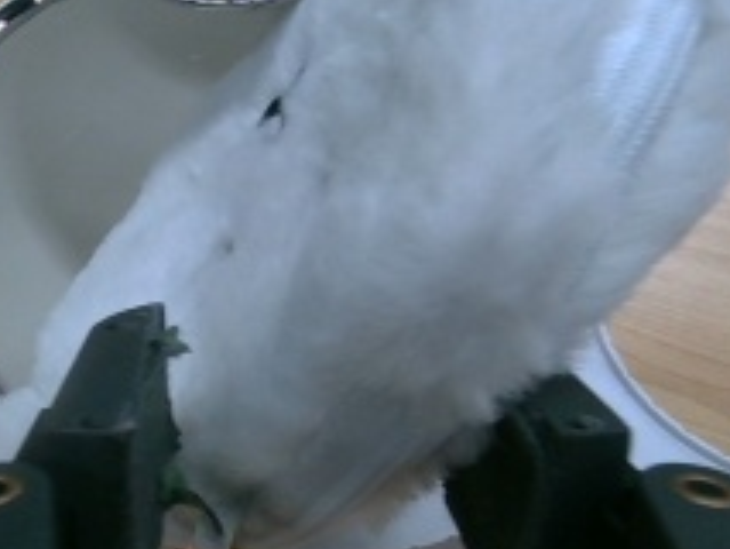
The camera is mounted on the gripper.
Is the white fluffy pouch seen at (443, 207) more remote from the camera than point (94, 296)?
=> No.
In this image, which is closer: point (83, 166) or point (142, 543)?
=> Point (142, 543).
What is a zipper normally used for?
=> Opening and closing something.
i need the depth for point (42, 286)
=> About 154 mm.
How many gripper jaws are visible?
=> There are two gripper jaws visible.
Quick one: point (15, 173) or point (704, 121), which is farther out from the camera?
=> Point (15, 173).
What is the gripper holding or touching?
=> A fluffy white object is between its jaws.
